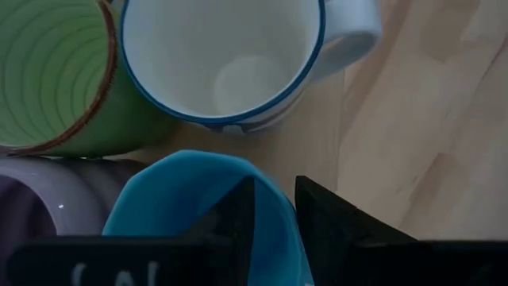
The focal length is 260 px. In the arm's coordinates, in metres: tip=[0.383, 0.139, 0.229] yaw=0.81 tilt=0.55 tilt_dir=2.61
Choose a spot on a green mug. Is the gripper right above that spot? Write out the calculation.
Green mug: at (82, 122)
Spot straight below the gripper: (285, 191)
Gap right in the image ~ -0.081 m
Gap up in the image ~ 0.027 m
Image right, in the arm's axes = (cos(yaw), sin(yaw)) = (cos(0.81), sin(0.81)) = (0.689, 0.724)
Image up, in the arm's axes = (-sin(yaw), cos(yaw)) = (-0.724, 0.689)
Move = gap right * image right + gap up * image up = -0.081 * (0.689, 0.724) + 0.027 * (-0.724, 0.689) = (-0.075, -0.040) m
Target = tip + move = (0.383, 0.139) + (-0.075, -0.040) = (0.308, 0.099) m
Distance to move = sqrt((-0.075)**2 + (-0.040)**2) = 0.085 m
Lined up (within 0.02 m)? 0.085 >= 0.02, so no
